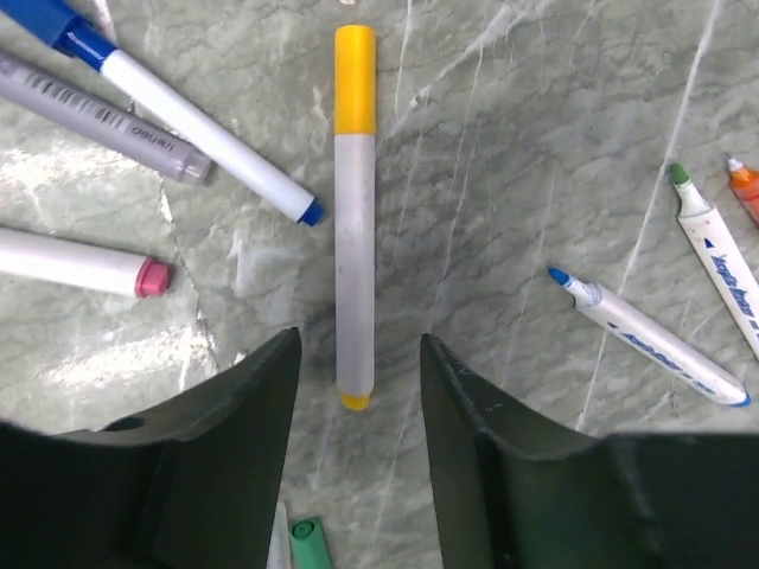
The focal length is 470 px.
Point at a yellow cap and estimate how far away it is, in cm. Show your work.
Position in the image: (354, 40)
Edge pixels: (355, 25), (355, 133)
Apparent size = 133 - 25 = 108 px
True size ≈ 3.0 cm
Depth = focal length * true size / apparent size = 470 * 3.0 / 108 = 13.1 cm
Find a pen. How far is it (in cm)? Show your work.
Position in the image: (30, 88)
Edge pixels: (91, 139), (109, 104)
Apparent size = sqrt((109 - 91)^2 + (139 - 104)^2) = 39 px
True size ≈ 1.1 cm
Depth = focal length * true size / apparent size = 470 * 1.1 / 39 = 13.3 cm
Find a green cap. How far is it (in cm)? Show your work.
Position in the image: (306, 534)
Edge pixels: (292, 550), (325, 542)
Apparent size = sqrt((325 - 292)^2 + (550 - 542)^2) = 34 px
True size ≈ 1.2 cm
Depth = focal length * true size / apparent size = 470 * 1.2 / 34 = 16.6 cm
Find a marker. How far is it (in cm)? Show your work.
Position in the image: (597, 302)
Edge pixels: (638, 351), (657, 323)
Apparent size = sqrt((657 - 638)^2 + (351 - 323)^2) = 34 px
True size ≈ 1.3 cm
Depth = focal length * true size / apparent size = 470 * 1.3 / 34 = 18.0 cm
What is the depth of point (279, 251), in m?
0.154
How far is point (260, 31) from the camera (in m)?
0.137
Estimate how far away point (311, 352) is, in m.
0.165
